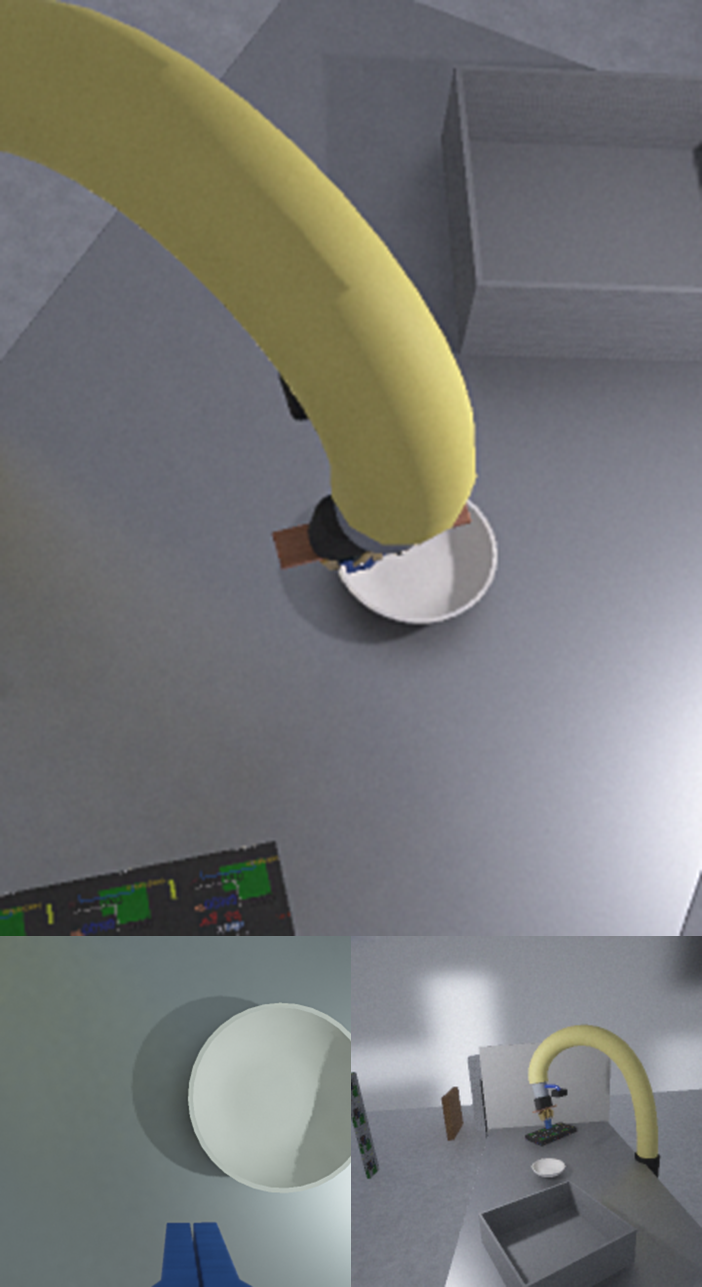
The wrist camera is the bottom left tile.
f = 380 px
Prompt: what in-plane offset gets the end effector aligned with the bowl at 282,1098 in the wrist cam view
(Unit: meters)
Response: 0.075 m right; 0.015 m up

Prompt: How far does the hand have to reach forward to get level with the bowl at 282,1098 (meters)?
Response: 0.151 m

